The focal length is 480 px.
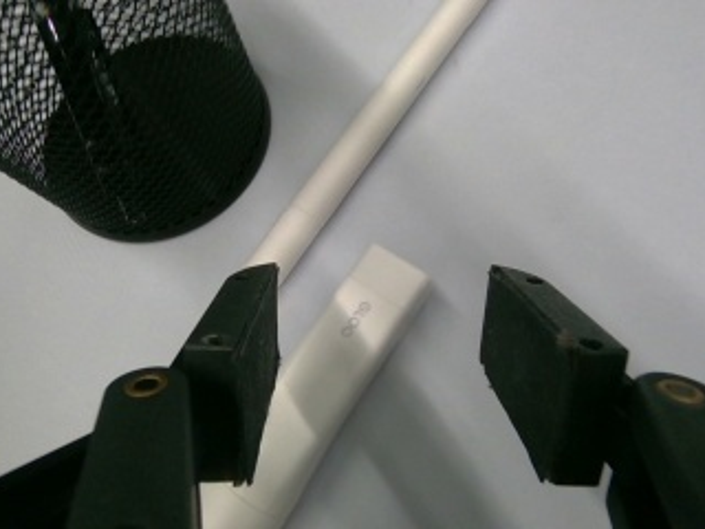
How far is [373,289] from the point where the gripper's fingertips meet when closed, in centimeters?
1.3

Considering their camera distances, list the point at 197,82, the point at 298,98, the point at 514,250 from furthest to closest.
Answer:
1. the point at 298,98
2. the point at 514,250
3. the point at 197,82

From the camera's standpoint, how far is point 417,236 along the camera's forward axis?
0.492 ft

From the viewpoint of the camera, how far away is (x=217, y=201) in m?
0.155

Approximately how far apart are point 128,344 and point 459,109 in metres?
0.132

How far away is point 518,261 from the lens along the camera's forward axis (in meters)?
0.145

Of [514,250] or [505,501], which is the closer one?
[505,501]

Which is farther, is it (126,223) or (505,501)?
(126,223)

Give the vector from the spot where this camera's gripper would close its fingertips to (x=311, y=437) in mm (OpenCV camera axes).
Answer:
(-14, 35, 2)

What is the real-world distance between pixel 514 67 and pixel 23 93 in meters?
0.147

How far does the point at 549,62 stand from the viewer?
166 millimetres

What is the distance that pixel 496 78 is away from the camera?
0.166 m

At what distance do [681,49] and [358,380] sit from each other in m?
0.154

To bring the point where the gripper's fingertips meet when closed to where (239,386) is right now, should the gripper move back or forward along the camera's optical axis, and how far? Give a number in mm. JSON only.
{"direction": "back", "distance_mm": 44}

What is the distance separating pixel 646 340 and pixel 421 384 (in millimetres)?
63

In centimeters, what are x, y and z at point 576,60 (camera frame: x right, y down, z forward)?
(7.6, -7.0, 16.5)

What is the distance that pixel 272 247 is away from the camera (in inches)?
5.61

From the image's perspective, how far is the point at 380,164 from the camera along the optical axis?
6.27 inches

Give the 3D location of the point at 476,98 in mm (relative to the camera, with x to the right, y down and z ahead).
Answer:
(42, -57, 164)

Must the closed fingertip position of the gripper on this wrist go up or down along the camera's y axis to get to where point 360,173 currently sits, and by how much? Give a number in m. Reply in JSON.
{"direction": "up", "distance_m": 0.036}

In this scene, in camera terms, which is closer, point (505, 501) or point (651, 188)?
point (505, 501)

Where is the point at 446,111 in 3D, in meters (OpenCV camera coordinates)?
(0.032, -0.052, 0.164)

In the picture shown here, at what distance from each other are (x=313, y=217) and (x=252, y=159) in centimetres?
3.3

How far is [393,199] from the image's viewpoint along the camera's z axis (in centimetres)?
15.5

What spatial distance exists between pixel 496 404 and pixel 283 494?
62mm

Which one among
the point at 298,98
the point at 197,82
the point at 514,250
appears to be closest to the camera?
the point at 197,82

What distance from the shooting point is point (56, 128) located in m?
0.110
